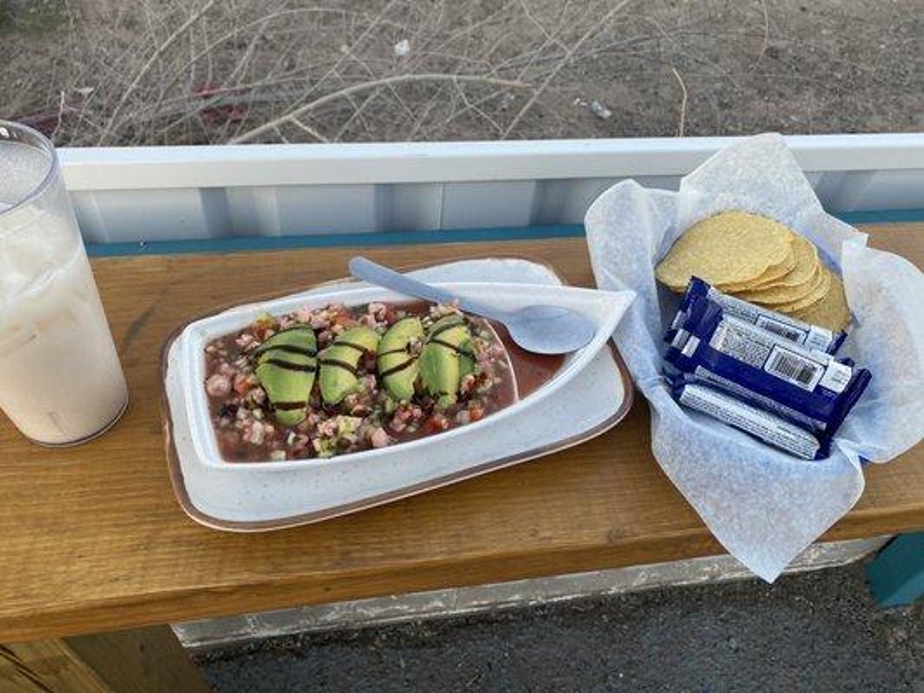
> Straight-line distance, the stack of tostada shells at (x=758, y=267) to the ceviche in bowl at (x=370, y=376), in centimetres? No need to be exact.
33
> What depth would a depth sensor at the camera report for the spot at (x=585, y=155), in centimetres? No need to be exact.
120
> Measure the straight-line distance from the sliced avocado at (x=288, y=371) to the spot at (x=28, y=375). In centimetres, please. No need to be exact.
18
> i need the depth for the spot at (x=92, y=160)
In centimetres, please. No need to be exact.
110
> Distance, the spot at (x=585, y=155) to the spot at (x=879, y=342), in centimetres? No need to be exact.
37
